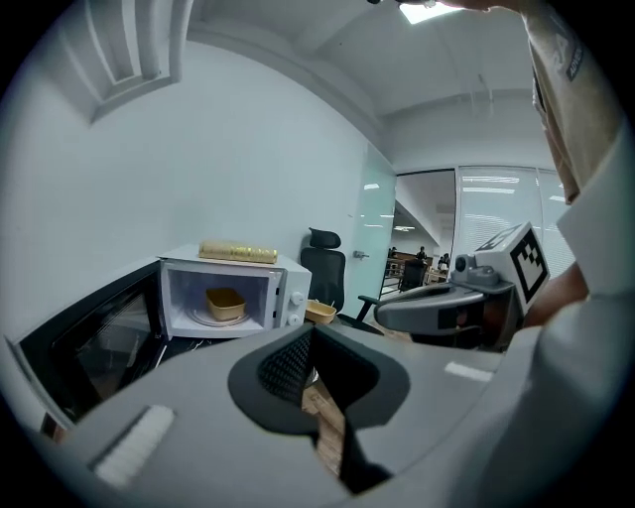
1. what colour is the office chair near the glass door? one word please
black
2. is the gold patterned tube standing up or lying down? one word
lying
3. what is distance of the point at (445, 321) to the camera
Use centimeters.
9.9
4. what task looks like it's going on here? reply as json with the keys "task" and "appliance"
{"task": "putting a food container in or taking it out", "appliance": "microwave"}
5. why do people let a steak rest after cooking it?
so it keeps its juices
